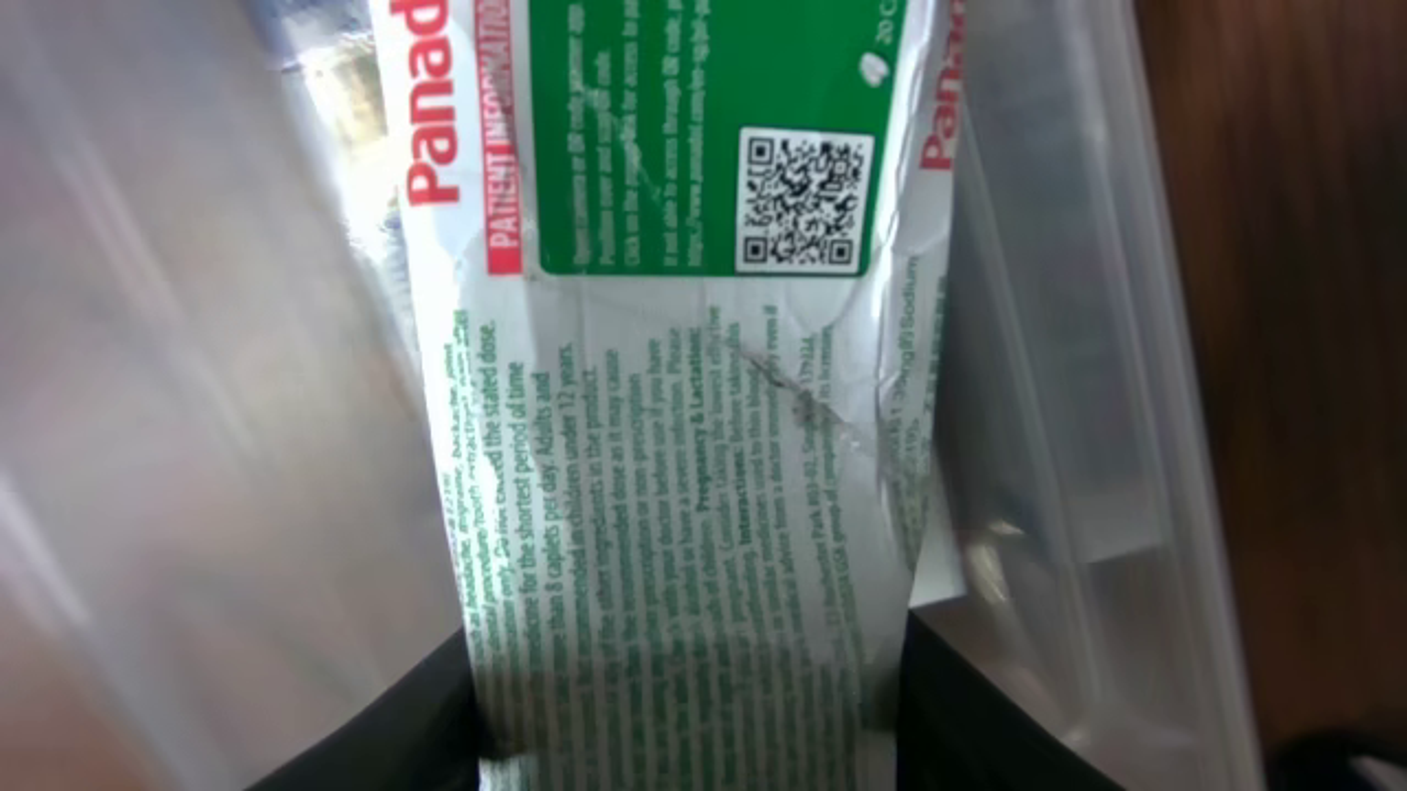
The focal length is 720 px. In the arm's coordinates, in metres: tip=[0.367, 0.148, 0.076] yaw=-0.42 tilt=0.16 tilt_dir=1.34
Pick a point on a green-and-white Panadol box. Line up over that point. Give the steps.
Green-and-white Panadol box: at (684, 548)
Spot straight below the gripper: (695, 654)
Gap right in the image: about -0.001 m
Gap up in the image: about 0.026 m
Image right, in the arm's axes = (cos(yaw), sin(yaw)) = (cos(-0.42), sin(-0.42)) = (0.913, -0.408)
Image up, in the arm's axes = (-sin(yaw), cos(yaw)) = (0.408, 0.913)
Move = gap right * image right + gap up * image up = -0.001 * (0.913, -0.408) + 0.026 * (0.408, 0.913) = (0.010, 0.024) m
Target = tip + move = (0.367, 0.148) + (0.010, 0.024) = (0.377, 0.172) m
Distance to move = sqrt(0.010^2 + 0.024^2) = 0.026 m
Lined up before moving (within 0.02 m)? 0.026 >= 0.02, so no
